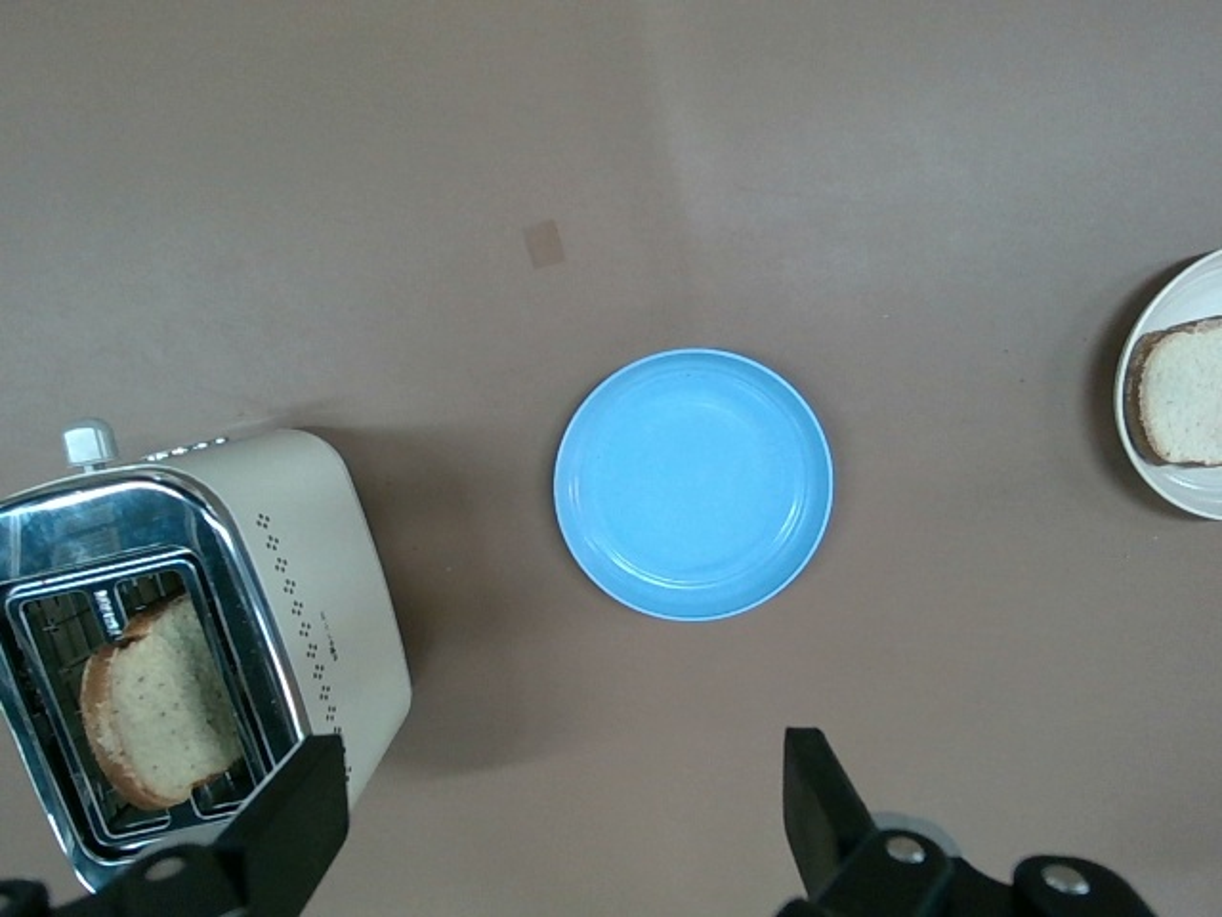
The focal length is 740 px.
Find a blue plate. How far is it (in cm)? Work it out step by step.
Position in the image: (694, 463)
Edges: (554, 485), (831, 485)
Size in pixels = 831 - 554 = 277 px
Physical size ≈ 19.9 cm
Depth = focal length · physical size / size in pixels = 740 · 19.9 / 277 = 53.2 cm
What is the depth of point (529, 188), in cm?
51.5
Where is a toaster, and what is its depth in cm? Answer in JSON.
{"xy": [243, 526], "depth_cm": 38.8}
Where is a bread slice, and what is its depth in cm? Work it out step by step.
Position in the image: (155, 702)
Edges: (125, 630), (187, 796)
Size in pixels = √((187 - 125)² + (796 - 630)²) = 177 px
Physical size ≈ 9.2 cm
Depth = focal length · physical size / size in pixels = 740 · 9.2 / 177 = 38.5 cm
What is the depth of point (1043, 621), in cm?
56.8
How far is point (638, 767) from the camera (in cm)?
59.4
